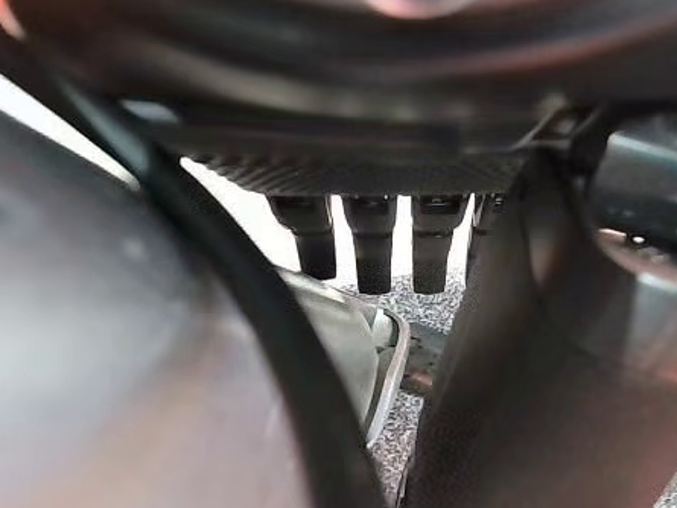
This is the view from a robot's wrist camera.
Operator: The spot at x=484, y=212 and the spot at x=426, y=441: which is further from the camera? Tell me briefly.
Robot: Looks like the spot at x=484, y=212.
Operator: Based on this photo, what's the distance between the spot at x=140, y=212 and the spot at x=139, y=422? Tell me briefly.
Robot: Close to 2.9 cm.
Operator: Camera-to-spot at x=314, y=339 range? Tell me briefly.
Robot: It's 6.5 cm away.
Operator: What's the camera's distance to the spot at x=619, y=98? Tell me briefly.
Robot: It's 5.2 cm away.
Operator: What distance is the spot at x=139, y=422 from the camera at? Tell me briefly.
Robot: 6.7 cm, roughly.
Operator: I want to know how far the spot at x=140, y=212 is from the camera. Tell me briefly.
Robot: Around 6.8 cm.
